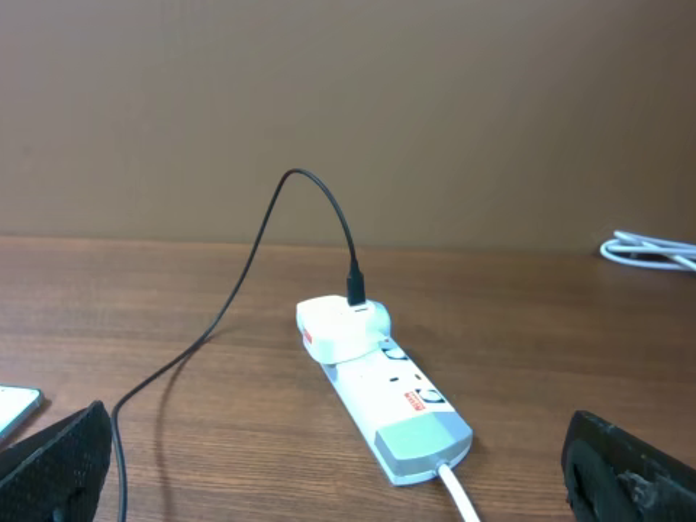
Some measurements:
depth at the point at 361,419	34 cm
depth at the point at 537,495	30 cm
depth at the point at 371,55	54 cm
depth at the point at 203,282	55 cm
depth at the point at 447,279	56 cm
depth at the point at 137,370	40 cm
